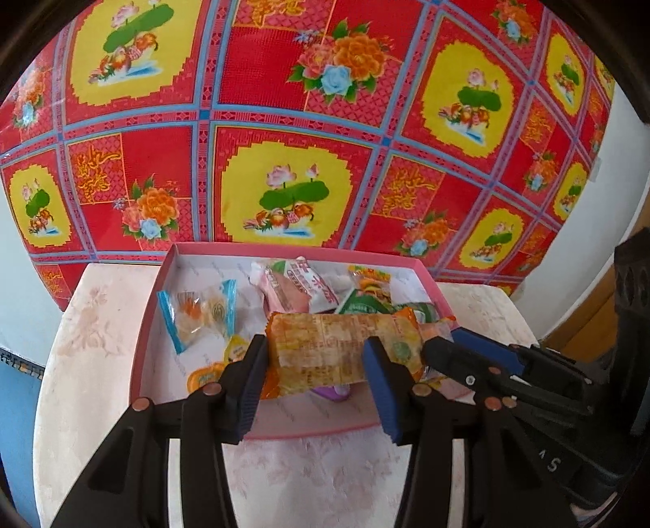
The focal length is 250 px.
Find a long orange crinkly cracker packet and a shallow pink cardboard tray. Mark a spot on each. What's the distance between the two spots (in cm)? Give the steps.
Long orange crinkly cracker packet: at (325, 345), depth ≈ 12.2 cm
Shallow pink cardboard tray: at (138, 358), depth ≈ 13.1 cm
Difference in the image plane ≈ 12.6 cm
Depth difference = 13.1 - 12.2 = 0.9 cm
Distance = √(difference in the image plane² + depth difference²) = √(12.6² + 0.9²) = 12.6 cm
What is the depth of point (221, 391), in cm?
7.4
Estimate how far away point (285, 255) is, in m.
0.251
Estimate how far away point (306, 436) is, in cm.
15.0
